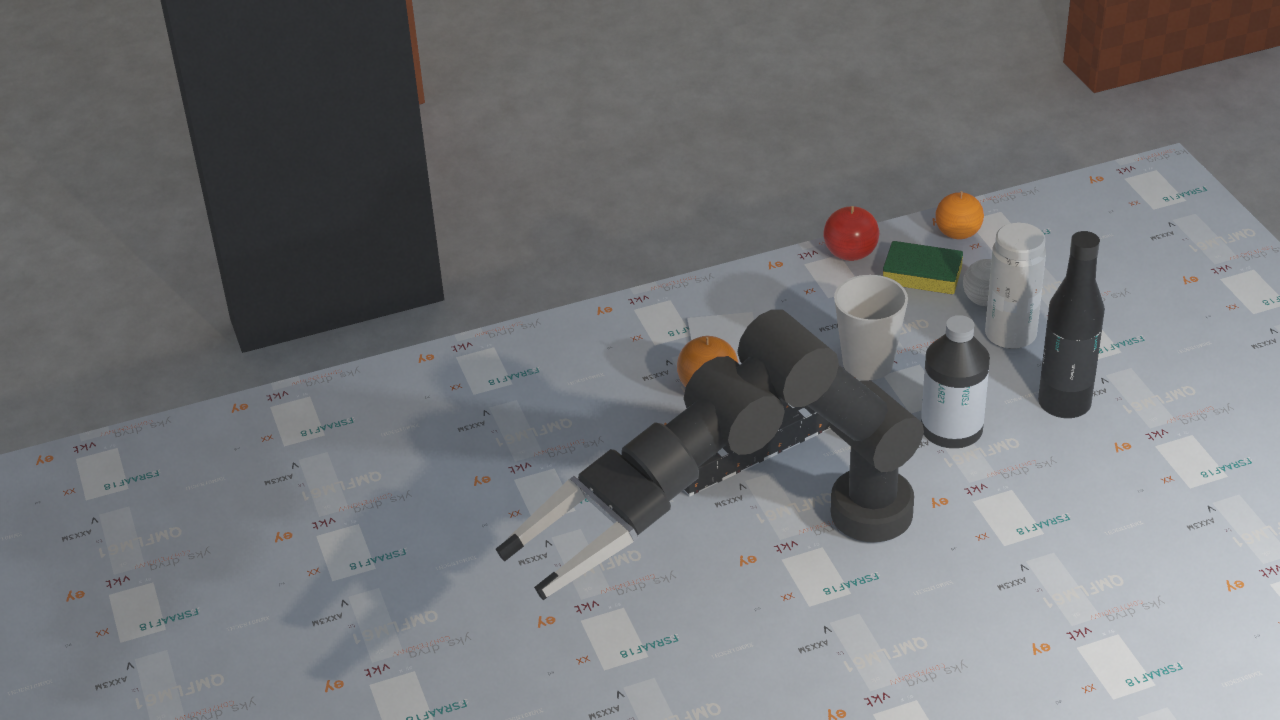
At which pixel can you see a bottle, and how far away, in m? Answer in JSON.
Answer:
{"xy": [1073, 334], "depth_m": 2.258}

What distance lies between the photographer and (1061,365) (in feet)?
7.52

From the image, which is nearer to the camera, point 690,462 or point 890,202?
point 690,462

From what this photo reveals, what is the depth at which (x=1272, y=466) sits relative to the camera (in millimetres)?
2267

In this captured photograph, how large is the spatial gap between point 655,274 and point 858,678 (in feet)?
5.89

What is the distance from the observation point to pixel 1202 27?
4160 mm

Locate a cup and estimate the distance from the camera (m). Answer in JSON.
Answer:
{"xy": [869, 324], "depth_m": 2.330}

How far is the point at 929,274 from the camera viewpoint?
250.1 cm

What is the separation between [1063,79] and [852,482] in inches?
87.93

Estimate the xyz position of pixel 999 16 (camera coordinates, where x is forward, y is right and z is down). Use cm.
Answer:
(440.2, 76.2, -72.8)

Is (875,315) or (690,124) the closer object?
(875,315)

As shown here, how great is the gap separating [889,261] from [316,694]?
2.931ft

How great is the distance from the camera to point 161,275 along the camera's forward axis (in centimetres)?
384.0

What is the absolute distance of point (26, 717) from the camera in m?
2.07

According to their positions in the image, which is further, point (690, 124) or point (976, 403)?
point (690, 124)

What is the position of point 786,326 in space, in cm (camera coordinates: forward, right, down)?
(198.5, 14.0, -3.2)

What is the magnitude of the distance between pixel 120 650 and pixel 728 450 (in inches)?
26.55

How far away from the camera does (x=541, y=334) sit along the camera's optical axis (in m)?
2.48

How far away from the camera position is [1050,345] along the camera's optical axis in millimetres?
2289
